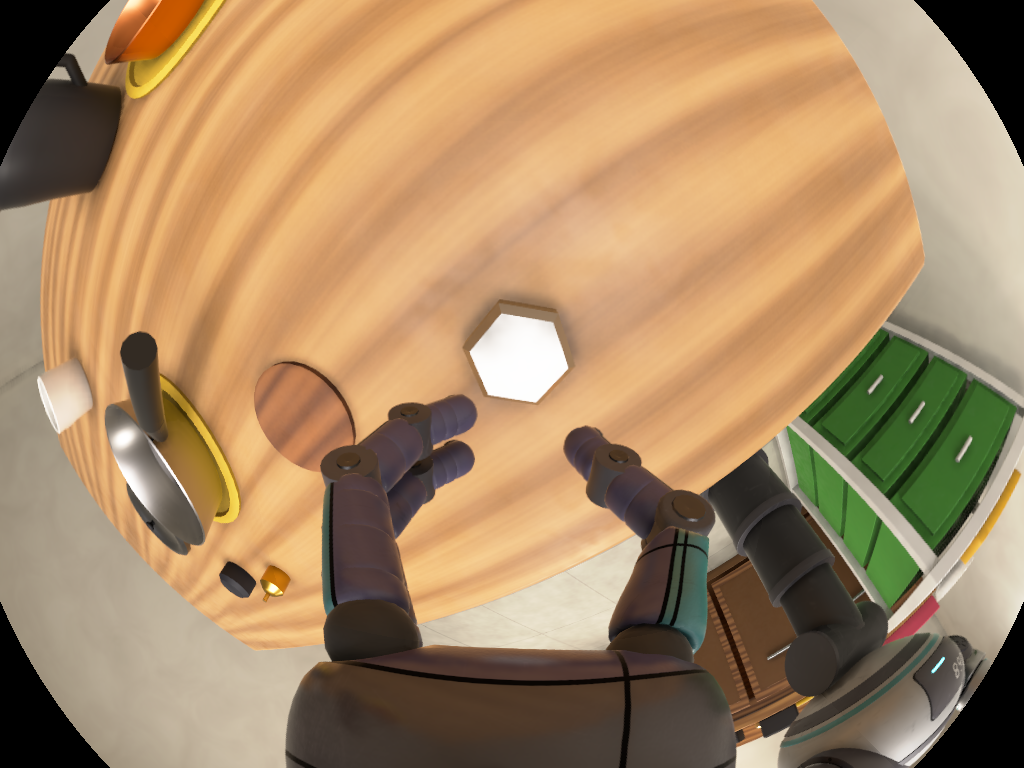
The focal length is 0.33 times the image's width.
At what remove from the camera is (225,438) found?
188 mm

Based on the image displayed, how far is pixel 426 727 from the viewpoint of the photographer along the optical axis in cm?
1.7

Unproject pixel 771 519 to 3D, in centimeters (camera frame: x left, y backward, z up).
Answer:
(-38.4, -36.4, -20.1)

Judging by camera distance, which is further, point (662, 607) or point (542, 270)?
point (542, 270)

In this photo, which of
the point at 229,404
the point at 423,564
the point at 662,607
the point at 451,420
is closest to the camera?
the point at 662,607

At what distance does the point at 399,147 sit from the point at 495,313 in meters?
0.091

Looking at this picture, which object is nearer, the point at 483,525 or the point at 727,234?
the point at 727,234

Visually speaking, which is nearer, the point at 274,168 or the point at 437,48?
the point at 437,48

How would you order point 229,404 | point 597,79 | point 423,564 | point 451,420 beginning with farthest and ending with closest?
1. point 423,564
2. point 229,404
3. point 597,79
4. point 451,420

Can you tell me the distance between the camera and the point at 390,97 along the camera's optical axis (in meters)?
0.108

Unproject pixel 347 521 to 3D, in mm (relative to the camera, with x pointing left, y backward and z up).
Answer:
(25, -43, -21)

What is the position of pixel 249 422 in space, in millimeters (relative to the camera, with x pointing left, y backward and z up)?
(181, -181, -27)

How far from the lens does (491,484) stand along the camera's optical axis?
0.193m

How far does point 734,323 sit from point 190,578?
840 millimetres

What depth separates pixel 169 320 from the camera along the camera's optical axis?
149 mm

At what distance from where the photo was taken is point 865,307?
13.8cm

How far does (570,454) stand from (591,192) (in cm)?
11.2

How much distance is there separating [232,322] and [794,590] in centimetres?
63.8

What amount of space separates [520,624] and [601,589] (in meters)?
0.635

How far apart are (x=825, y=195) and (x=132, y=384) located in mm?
387

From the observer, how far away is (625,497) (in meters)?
0.069

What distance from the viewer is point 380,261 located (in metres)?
0.141

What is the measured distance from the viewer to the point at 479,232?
0.448ft
